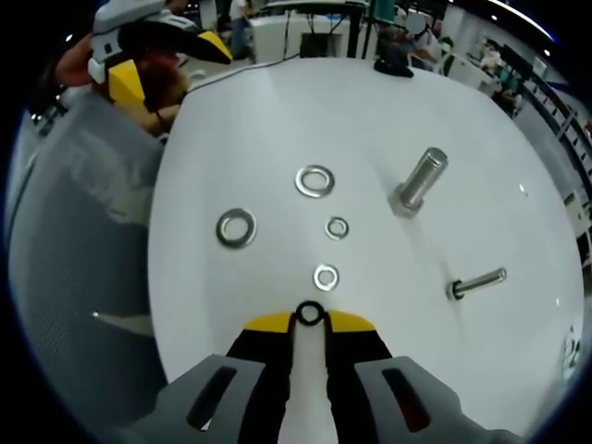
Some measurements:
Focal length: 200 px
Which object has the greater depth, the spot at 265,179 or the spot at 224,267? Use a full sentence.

Comparing how far the spot at 265,179 and the spot at 224,267 are from the camera, the farther is the spot at 265,179.

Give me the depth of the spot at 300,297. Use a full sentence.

The spot at 300,297 appears at a camera distance of 13.4 cm.

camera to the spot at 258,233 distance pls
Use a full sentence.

The spot at 258,233 has a depth from the camera of 15.5 cm.

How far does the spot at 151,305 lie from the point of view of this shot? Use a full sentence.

The camera is separated from the spot at 151,305 by 12.6 cm.

